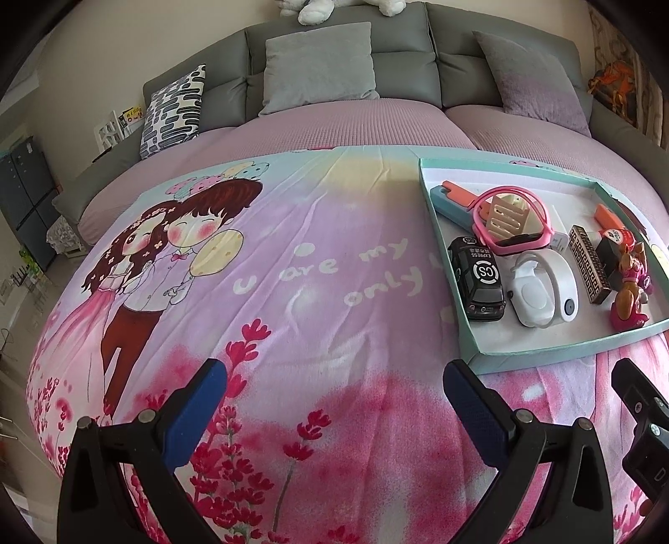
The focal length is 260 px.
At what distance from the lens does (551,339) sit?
127mm

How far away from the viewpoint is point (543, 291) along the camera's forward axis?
0.140 metres

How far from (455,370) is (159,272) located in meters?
0.297

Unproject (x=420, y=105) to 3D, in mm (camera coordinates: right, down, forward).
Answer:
(265, -559, 609)

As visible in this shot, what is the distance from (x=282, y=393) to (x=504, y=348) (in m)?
0.141

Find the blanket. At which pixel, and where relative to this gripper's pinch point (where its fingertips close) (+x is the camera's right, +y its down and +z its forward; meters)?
[293, 293], offset (-0.030, -0.031, 0.064)

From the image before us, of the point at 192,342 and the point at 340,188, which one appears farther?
the point at 340,188

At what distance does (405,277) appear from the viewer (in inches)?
7.37

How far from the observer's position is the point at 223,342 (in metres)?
0.173

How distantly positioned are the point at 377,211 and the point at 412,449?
0.680 feet

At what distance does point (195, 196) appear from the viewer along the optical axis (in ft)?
1.105

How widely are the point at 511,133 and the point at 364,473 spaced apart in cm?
64.6

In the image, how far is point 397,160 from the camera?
1.006 feet

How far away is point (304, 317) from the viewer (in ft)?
0.587

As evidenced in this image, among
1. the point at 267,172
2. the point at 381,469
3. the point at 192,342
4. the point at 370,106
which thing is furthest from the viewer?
the point at 370,106

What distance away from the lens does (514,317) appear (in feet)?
0.472

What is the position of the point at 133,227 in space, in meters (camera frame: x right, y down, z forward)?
(-0.331, -0.101, 0.322)

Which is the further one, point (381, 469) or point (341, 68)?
point (341, 68)
